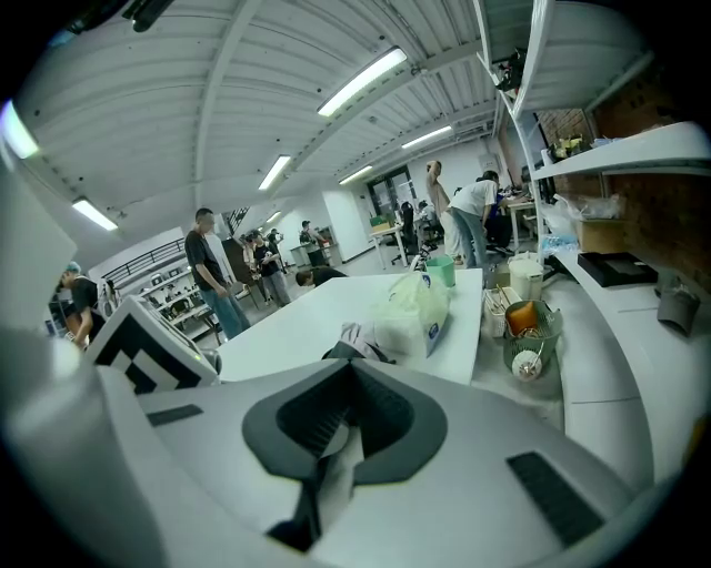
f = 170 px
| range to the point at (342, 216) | 4.70 meters |
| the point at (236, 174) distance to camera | 2.59 meters |
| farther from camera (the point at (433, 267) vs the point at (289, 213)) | The point at (289, 213) |
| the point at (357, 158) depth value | 4.01 meters |
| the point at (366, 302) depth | 0.44 meters |
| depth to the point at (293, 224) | 4.99 meters |
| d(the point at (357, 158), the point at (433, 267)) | 4.96 meters |
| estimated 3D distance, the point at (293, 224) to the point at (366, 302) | 5.28 meters |
